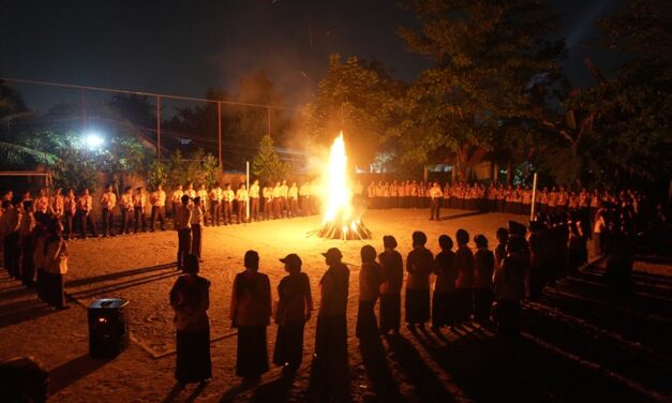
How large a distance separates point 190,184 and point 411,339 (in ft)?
45.9

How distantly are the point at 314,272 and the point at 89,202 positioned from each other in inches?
394

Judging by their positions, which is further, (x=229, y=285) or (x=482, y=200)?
(x=482, y=200)

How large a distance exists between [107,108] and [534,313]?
110 ft

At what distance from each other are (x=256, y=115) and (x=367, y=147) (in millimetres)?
9882

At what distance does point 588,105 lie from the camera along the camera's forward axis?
24.0 meters

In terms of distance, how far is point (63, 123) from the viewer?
26781 millimetres

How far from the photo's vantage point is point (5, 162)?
19547 mm

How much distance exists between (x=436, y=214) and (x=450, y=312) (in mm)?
15032

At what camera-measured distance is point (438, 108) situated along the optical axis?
87.2ft

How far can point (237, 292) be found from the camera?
226 inches

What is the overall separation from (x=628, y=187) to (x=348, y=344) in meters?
25.6

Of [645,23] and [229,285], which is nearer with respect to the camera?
[229,285]

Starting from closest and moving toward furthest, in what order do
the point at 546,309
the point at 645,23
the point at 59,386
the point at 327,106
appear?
the point at 59,386, the point at 546,309, the point at 645,23, the point at 327,106

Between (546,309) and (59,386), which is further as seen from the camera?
(546,309)

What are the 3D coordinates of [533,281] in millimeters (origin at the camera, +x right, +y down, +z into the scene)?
(4327, 1752, 9828)

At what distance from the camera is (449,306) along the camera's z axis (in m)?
7.78

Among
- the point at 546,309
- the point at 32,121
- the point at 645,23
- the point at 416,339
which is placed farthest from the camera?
the point at 32,121

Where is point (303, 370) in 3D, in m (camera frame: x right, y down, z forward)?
(-0.44, 2.32, 6.17)

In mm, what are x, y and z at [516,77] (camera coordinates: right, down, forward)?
(10445, -7181, 25984)

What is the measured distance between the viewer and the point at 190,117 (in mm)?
39688

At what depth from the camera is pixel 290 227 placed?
1989 centimetres

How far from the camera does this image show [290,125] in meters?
37.3
